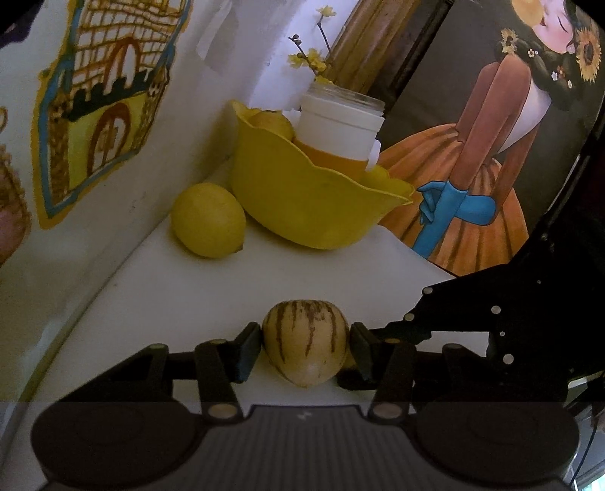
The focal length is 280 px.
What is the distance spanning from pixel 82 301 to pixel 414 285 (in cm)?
35.3

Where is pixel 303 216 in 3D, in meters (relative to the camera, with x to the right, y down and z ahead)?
(-0.002, -0.040, 0.243)

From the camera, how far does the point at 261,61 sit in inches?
9.83

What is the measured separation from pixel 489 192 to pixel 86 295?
0.807 metres

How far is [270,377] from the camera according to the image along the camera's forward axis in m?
0.158

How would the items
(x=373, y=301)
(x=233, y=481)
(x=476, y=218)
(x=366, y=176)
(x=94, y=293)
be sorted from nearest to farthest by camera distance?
(x=233, y=481) → (x=94, y=293) → (x=373, y=301) → (x=366, y=176) → (x=476, y=218)

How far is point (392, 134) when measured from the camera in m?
0.557

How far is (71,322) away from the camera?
0.106 meters

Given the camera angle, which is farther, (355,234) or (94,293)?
(355,234)

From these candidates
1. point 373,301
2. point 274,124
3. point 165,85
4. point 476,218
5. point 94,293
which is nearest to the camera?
point 165,85

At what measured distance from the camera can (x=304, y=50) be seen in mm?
252

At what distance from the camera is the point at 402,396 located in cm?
6.3

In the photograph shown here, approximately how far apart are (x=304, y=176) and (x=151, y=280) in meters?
0.136

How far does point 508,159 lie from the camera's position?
553 millimetres

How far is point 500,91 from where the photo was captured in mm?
459

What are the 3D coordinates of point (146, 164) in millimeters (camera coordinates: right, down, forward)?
(-89, -55, 133)

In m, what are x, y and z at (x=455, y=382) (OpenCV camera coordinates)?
(0.041, 0.033, 0.064)

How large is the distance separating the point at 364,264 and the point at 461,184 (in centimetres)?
47.0

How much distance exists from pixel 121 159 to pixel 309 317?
123 mm

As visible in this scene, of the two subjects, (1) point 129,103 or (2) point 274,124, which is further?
(2) point 274,124

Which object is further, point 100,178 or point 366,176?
point 366,176

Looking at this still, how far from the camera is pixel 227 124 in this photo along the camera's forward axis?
26.6 cm

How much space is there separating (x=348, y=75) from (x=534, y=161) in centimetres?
62.3
